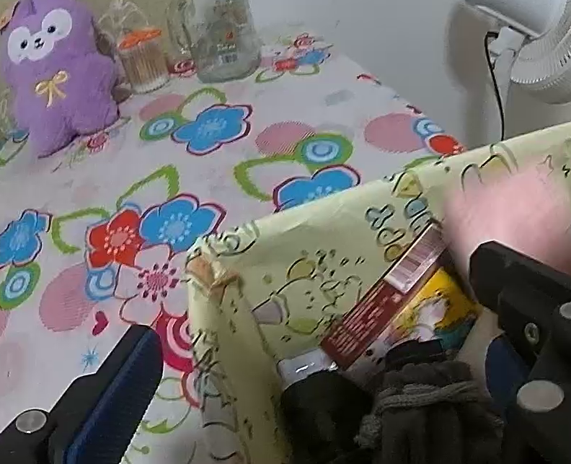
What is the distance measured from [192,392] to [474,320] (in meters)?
0.15

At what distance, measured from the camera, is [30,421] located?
7.3cm

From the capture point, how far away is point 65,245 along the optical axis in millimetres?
349

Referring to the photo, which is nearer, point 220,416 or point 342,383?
point 220,416

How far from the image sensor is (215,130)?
42.6 centimetres

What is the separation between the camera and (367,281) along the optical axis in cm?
18.9

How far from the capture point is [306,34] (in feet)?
1.89

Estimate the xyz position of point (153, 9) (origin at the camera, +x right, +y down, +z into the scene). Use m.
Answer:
(-0.191, -0.308, 0.550)

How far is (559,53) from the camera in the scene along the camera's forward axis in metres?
0.52

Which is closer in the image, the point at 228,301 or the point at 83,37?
the point at 228,301

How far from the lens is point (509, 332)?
92mm

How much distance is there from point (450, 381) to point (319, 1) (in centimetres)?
62.7

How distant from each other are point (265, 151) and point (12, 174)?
337 mm

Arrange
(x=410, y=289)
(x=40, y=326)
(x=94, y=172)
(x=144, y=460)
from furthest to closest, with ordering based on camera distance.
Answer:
(x=94, y=172), (x=40, y=326), (x=144, y=460), (x=410, y=289)

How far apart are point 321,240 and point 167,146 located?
0.988 ft

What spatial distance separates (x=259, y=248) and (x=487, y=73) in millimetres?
833

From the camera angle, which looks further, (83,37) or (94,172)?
(83,37)

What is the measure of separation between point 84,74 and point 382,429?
1.604 feet

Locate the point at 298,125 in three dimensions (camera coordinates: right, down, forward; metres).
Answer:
(0.012, -0.098, 0.402)

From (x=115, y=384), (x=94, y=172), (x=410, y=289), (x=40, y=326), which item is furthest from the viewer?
(x=94, y=172)

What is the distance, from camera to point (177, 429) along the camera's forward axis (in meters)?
0.22

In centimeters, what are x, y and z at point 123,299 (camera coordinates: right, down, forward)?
(-11.3, 4.7, 29.2)

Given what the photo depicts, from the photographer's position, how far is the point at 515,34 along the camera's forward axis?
573mm
